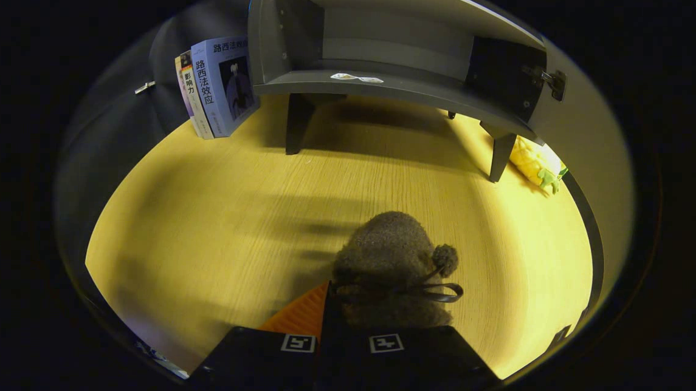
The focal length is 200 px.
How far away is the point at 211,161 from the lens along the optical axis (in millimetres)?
261

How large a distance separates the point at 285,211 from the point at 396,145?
0.21m

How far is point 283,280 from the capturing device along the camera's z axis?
156 mm

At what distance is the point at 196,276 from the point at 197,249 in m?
0.04

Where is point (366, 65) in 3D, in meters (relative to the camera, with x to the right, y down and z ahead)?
(0.033, -0.259, 0.275)

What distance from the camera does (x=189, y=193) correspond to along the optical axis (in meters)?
0.21

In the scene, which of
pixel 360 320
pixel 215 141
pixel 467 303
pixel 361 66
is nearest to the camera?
pixel 360 320

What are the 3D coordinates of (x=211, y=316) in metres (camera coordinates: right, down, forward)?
(-0.126, 0.125, 0.116)

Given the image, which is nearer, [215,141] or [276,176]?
[276,176]

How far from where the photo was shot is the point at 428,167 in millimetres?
273

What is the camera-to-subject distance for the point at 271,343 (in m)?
0.06

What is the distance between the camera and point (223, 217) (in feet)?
0.64

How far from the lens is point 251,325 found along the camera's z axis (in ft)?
0.40

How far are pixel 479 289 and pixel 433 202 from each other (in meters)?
0.13

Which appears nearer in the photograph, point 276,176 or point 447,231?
point 447,231

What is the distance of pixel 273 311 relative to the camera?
0.439 feet

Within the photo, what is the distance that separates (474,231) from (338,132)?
10.49 inches

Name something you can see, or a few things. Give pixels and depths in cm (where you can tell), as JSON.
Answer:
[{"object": "fuzzy brown shoe", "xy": [391, 263]}, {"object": "shoe cabinet", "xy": [378, 84], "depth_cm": 16.3}]
